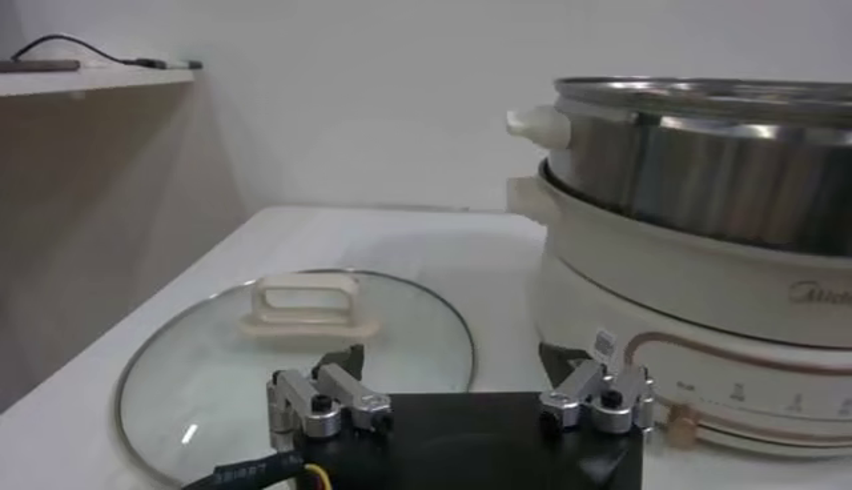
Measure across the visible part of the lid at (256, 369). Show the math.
True span: about 28.7 cm
Endpoints: (114, 417), (450, 305)
Span in the image = sqrt((450 - 114)^2 + (417 - 305)^2) = 354 px
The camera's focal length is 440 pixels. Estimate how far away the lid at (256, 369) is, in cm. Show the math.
Distance = focal length * true span / span in the image = 440 * 28.7 / 354 = 35.7 cm
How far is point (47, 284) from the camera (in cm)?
83.5
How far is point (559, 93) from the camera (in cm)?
33.1
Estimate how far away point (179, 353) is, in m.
0.372
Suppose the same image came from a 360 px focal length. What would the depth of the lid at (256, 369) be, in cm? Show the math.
Distance = focal length * true span / span in the image = 360 * 28.7 / 354 = 29.2 cm
